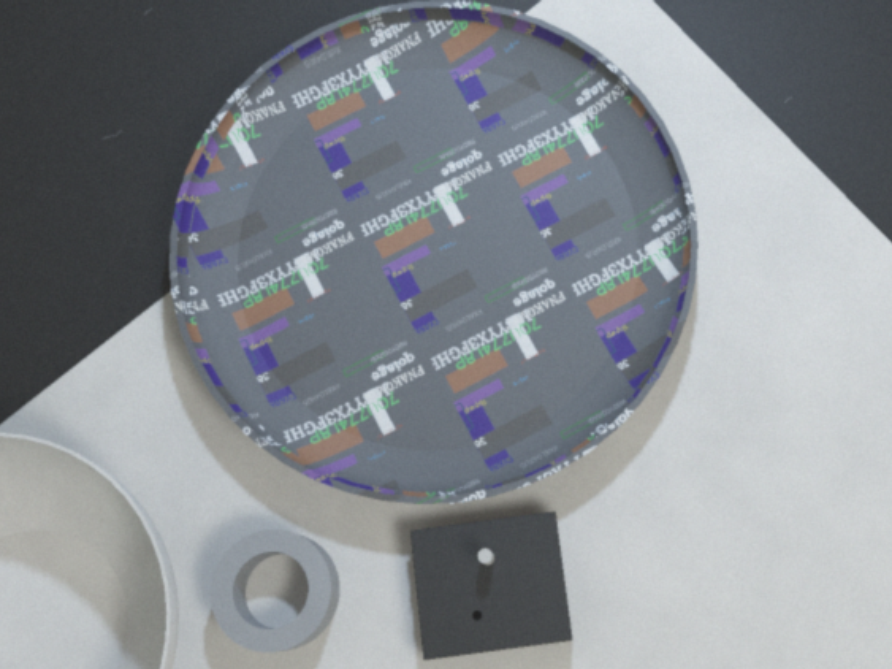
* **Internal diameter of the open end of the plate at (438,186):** 22.9 cm
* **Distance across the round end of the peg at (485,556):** 0.6 cm
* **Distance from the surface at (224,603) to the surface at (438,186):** 20.9 cm
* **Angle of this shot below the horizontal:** 74°
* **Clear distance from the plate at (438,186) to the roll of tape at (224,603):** 2.4 cm
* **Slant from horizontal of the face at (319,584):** 0°
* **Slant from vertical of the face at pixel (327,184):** 90°
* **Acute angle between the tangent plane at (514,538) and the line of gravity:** 90°
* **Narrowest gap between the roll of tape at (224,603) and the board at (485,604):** 3.5 cm
